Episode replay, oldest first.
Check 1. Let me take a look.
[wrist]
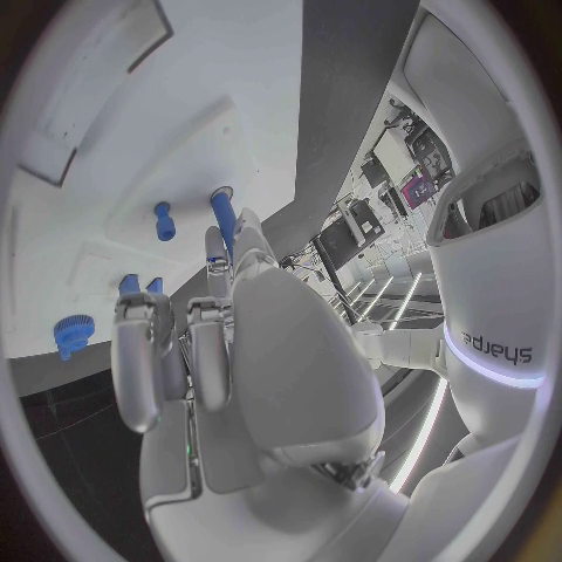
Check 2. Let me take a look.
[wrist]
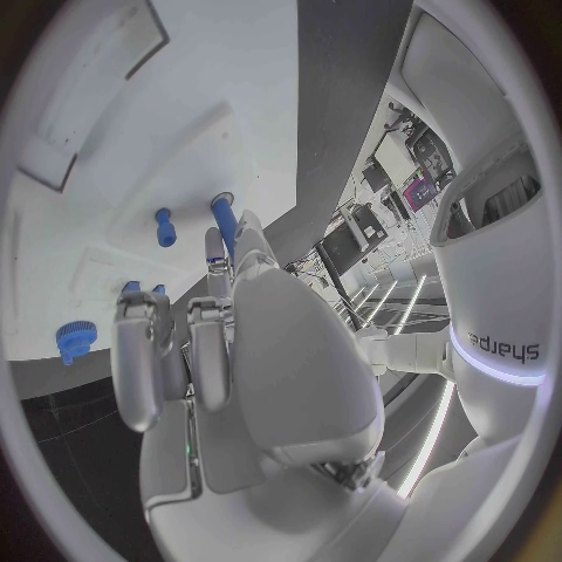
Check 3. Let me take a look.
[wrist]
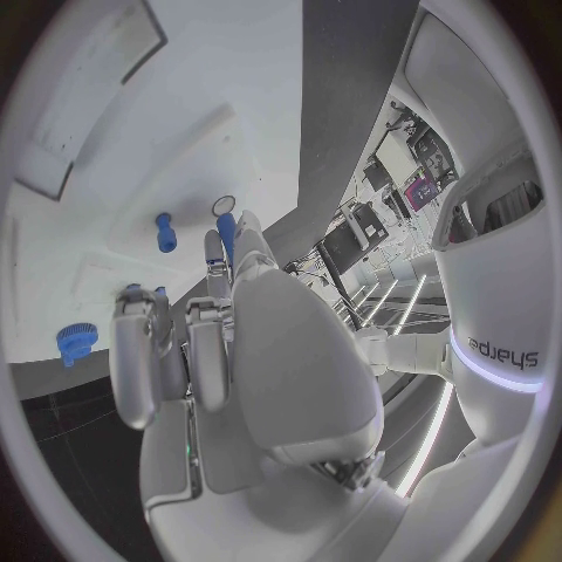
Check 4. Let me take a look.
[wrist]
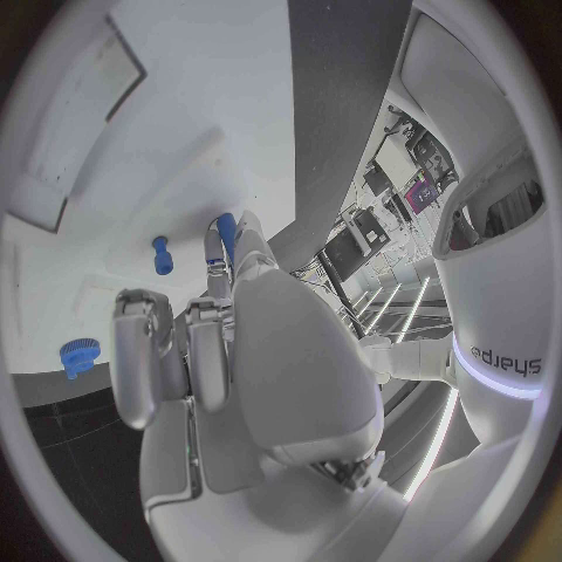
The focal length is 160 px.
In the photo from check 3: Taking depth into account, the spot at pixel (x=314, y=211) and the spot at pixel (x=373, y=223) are 1.332 m apart.
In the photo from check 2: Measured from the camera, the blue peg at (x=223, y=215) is 0.119 m away.
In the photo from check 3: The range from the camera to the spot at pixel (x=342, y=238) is 1.350 m.
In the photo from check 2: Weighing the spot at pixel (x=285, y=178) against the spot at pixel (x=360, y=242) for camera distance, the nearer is the spot at pixel (x=285, y=178).
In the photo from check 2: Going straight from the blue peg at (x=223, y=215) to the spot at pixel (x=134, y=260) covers 0.089 m.
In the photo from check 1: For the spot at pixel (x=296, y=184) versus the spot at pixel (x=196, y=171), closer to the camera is the spot at pixel (x=196, y=171).
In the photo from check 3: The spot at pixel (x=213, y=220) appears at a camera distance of 0.138 m.
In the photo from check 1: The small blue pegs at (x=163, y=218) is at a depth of 0.089 m.
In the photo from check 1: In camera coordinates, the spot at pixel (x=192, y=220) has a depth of 0.130 m.
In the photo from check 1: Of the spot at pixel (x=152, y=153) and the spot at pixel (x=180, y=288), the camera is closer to the spot at pixel (x=152, y=153).
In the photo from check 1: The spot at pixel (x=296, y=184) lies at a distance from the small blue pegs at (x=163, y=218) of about 0.171 m.
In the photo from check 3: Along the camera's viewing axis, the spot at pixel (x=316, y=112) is 0.101 m out.
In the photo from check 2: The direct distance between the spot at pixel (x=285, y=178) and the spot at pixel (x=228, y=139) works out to 0.091 m.
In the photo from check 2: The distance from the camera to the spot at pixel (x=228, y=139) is 0.087 m.
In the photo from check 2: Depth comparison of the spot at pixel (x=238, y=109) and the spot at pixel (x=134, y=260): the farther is the spot at pixel (x=134, y=260).
